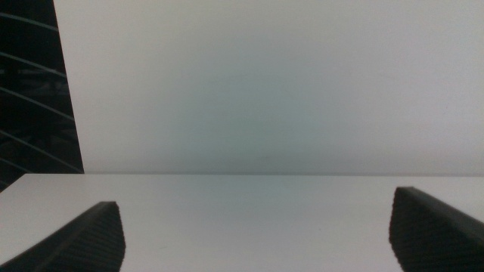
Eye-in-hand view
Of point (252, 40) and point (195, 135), point (252, 40) is higher.
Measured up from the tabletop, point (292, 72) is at 17 centimeters.
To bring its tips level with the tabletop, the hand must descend 21 centimeters.
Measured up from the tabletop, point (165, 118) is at 9 centimeters.
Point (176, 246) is 0 centimeters above the tabletop.
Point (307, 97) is 13 centimeters above the tabletop.
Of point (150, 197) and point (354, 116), point (354, 116) is higher.
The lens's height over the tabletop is 28 centimeters.
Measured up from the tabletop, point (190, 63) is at 19 centimeters.
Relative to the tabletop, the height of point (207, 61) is 19 centimeters.
